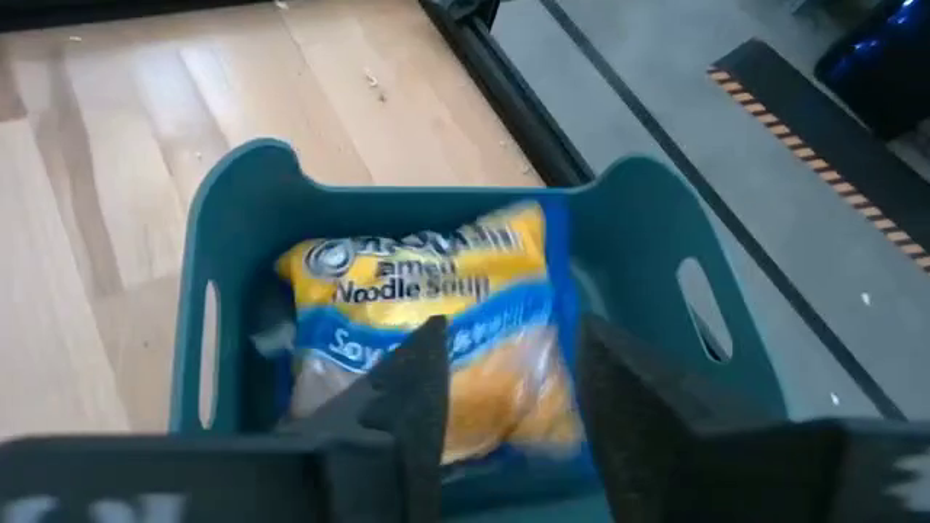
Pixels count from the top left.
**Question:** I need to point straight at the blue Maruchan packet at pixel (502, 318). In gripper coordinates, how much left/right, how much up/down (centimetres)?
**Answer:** Right: 0.5 cm, down: 4.1 cm

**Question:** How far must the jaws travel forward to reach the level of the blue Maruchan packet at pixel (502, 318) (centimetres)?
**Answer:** 9.1 cm

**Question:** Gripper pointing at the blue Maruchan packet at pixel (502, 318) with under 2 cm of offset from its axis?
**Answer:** No

